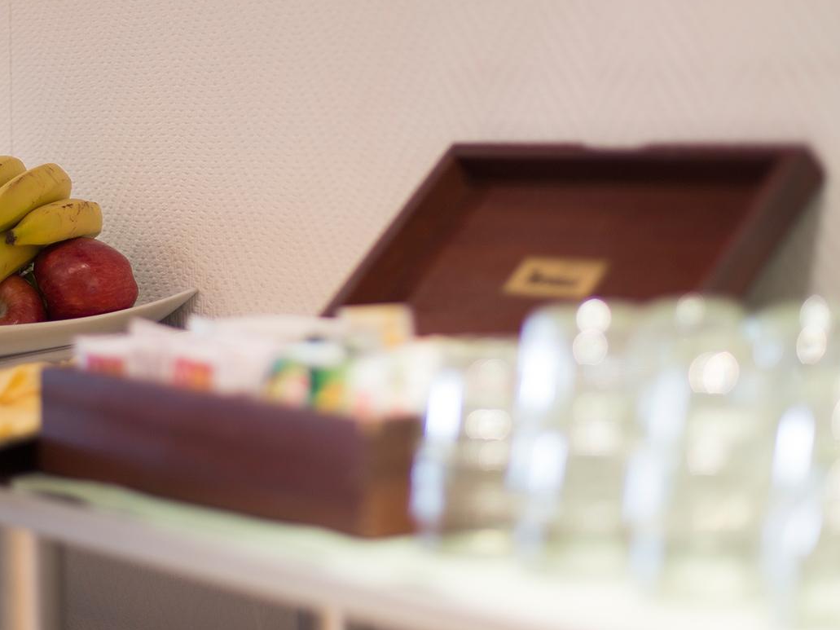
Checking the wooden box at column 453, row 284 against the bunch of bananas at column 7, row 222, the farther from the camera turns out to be the bunch of bananas.
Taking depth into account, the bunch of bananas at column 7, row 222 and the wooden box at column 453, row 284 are 0.424 metres apart.
